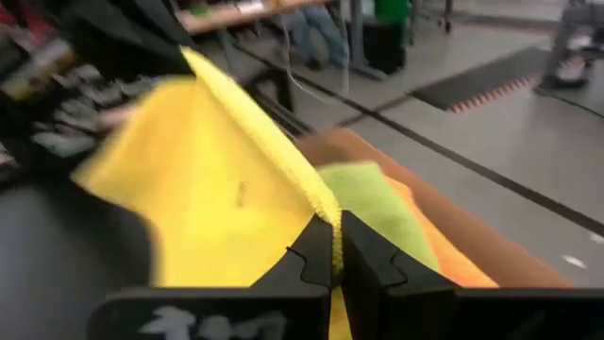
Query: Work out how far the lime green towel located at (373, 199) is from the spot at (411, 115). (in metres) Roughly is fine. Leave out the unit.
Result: 2.0
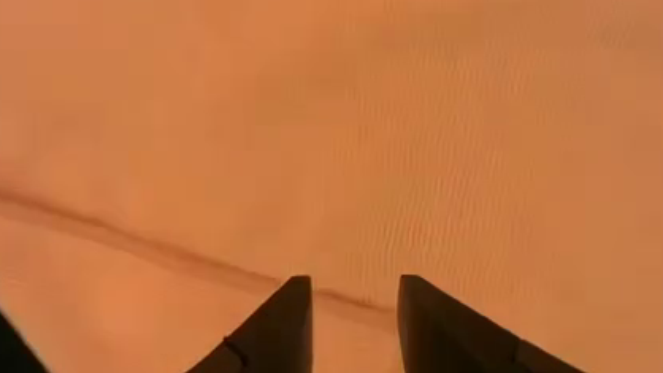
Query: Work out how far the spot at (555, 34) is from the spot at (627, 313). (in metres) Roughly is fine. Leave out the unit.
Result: 0.1
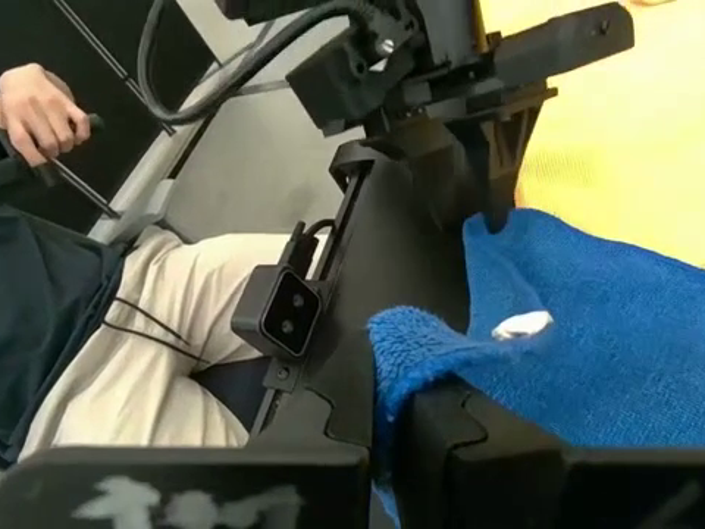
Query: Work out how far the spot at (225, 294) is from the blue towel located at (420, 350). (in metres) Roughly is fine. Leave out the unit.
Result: 0.7
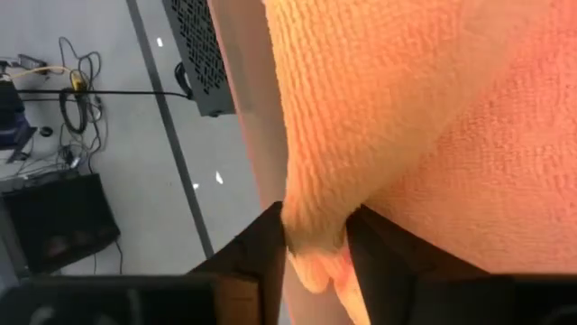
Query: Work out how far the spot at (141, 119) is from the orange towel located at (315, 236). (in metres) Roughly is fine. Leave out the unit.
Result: 1.7
